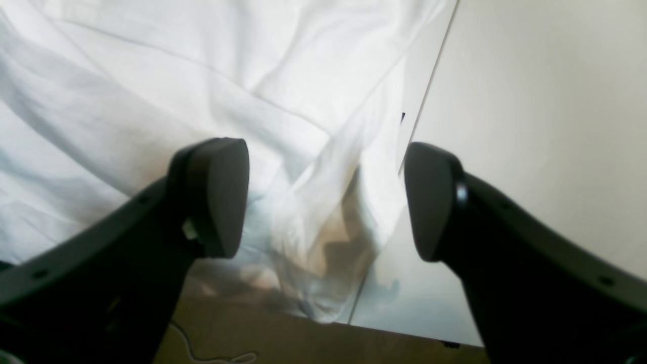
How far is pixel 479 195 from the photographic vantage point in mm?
70

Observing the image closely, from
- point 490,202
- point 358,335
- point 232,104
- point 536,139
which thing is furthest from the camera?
point 358,335

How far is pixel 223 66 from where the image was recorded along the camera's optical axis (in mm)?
144

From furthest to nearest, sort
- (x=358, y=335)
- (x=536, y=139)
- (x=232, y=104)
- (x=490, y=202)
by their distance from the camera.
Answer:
(x=358, y=335), (x=536, y=139), (x=232, y=104), (x=490, y=202)

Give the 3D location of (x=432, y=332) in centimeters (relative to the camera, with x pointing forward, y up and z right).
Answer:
(20.5, -11.1, 8.1)

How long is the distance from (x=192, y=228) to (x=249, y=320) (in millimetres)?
1059

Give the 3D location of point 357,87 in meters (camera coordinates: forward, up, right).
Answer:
(0.135, 0.046, 0.016)

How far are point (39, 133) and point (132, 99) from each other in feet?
0.172

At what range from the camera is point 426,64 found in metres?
0.168

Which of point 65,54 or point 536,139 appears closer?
point 65,54

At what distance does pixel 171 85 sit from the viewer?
145mm

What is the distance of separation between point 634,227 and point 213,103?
32.3 centimetres

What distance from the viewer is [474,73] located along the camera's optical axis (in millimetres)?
174

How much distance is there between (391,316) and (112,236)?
0.187m

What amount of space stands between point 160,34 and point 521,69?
216mm

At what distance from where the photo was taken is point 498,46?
0.173m

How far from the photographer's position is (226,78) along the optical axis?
13.9 cm

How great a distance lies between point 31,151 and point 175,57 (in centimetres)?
9.0

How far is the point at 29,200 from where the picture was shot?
146 millimetres

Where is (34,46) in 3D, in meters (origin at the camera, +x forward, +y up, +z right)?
(0.131, 0.066, -0.140)

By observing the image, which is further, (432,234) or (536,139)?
(536,139)

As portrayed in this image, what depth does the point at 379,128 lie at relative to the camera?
6.12 inches

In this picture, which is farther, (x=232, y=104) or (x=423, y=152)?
(x=232, y=104)
